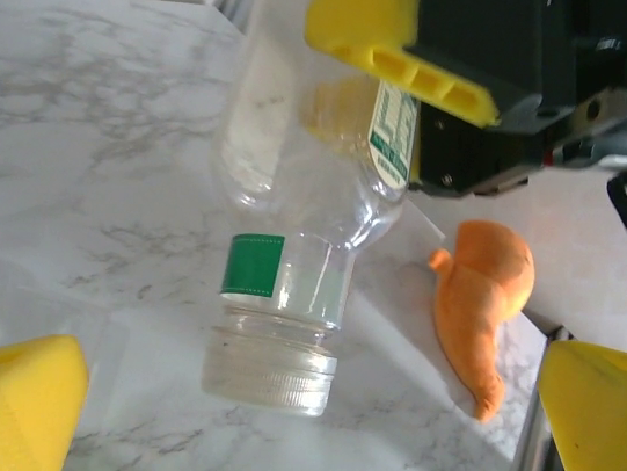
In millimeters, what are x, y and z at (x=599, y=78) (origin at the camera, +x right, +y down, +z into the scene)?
(88, -48, 138)

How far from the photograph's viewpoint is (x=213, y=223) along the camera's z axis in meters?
0.41

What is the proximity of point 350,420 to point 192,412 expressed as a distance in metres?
0.13

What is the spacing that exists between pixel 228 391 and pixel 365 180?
7.6 centimetres

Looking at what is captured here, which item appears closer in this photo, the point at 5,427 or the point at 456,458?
the point at 5,427

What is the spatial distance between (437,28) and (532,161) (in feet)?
0.22

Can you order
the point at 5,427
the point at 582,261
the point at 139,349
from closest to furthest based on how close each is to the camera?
1. the point at 5,427
2. the point at 139,349
3. the point at 582,261

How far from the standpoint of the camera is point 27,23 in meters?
0.45

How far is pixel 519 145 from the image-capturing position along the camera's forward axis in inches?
6.29

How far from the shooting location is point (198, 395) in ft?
0.99

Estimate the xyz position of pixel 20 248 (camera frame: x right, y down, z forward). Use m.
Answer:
(-0.196, 0.009, 0.299)

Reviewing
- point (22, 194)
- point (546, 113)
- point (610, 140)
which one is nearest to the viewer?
point (546, 113)

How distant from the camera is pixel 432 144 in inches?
7.85

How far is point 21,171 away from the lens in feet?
1.11

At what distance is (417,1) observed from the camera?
0.383 ft

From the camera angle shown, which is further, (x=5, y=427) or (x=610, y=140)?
(x=610, y=140)

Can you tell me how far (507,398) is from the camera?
1.559 feet

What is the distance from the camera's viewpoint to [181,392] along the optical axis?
29.8 cm

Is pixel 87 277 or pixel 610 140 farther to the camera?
pixel 87 277

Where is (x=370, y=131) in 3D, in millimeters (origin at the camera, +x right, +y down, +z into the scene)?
(17, -31, 136)

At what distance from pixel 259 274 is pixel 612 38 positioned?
4.73 inches

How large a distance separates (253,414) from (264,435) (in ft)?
0.05

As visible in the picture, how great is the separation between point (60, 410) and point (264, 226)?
72 mm
